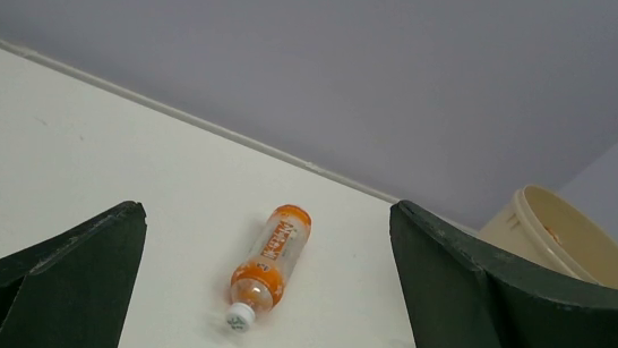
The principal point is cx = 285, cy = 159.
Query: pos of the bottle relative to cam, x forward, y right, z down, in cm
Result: 51.8, -2.8, 13.9
